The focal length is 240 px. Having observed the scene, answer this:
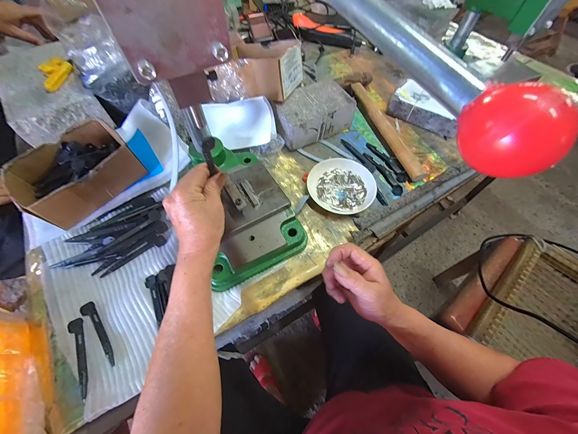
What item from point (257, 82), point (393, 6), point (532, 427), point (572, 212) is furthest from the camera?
point (572, 212)

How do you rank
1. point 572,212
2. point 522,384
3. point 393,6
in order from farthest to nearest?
point 572,212 > point 393,6 > point 522,384

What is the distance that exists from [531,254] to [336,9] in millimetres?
839

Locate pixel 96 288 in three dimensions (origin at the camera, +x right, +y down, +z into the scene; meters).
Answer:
(-0.273, 0.101, 0.346)

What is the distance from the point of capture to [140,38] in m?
0.163

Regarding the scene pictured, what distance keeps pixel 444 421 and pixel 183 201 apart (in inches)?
13.23

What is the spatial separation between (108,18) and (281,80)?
0.327 metres

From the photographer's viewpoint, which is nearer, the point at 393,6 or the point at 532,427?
the point at 532,427

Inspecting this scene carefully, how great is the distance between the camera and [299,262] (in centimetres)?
37.4

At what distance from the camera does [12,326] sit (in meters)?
0.307

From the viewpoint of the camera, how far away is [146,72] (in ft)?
0.579

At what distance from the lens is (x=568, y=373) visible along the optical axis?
25.7 cm

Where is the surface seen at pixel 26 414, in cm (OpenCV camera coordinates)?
(-29.7, 22.4, 27.7)

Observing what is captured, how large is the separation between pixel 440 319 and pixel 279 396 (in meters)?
0.459

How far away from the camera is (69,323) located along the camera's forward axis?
0.321m

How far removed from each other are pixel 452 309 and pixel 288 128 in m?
0.478

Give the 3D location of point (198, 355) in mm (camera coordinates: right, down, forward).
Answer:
(-86, 131, 231)

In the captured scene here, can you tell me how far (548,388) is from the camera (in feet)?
0.786

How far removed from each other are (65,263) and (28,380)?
146mm

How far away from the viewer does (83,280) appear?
1.153ft

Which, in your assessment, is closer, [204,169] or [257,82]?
[204,169]

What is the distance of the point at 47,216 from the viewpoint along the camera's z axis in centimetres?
35.4

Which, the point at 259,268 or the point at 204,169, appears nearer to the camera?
the point at 204,169
